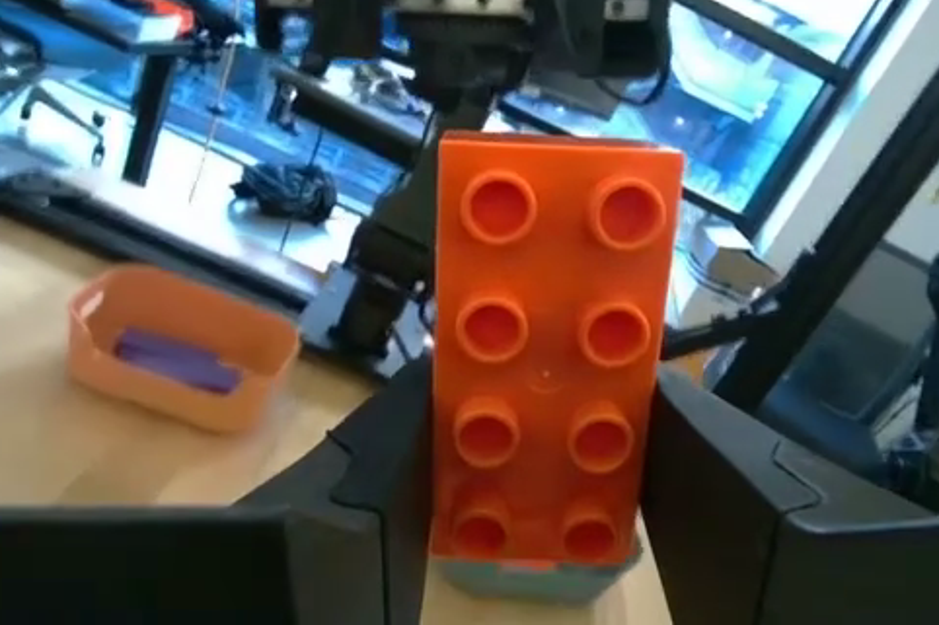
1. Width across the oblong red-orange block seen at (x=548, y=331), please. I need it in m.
0.031 m
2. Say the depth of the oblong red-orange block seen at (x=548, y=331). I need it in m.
0.088 m
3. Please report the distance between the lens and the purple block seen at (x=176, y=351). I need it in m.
0.515 m
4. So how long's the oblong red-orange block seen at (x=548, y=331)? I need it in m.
0.064 m
